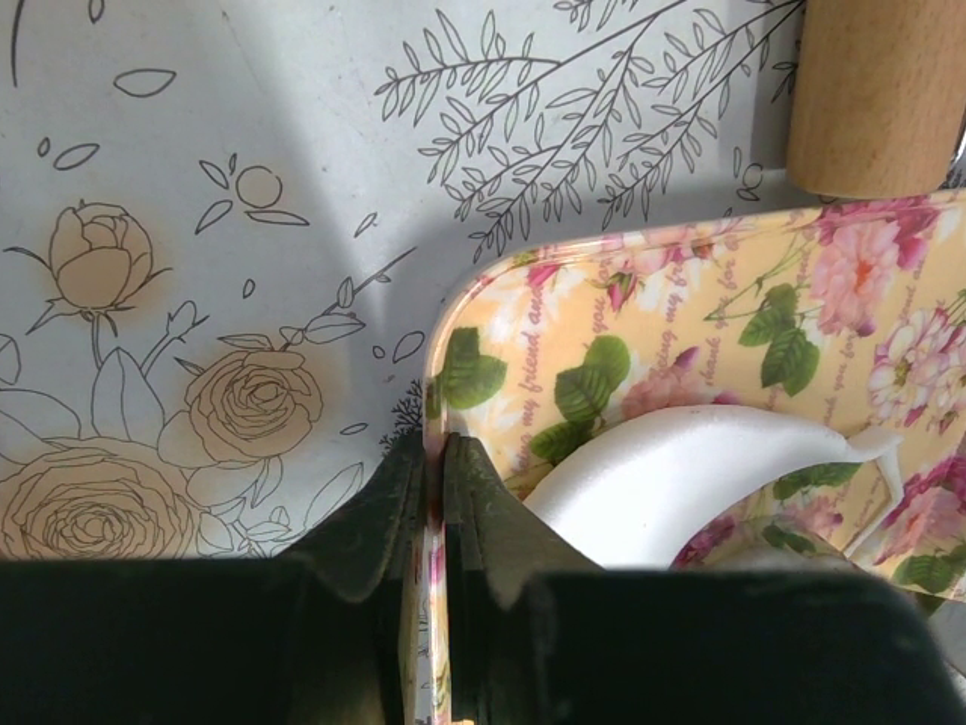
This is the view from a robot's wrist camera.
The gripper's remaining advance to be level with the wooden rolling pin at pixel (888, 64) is 3.8 centimeters.
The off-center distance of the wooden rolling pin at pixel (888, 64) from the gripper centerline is 8.3 centimeters right.
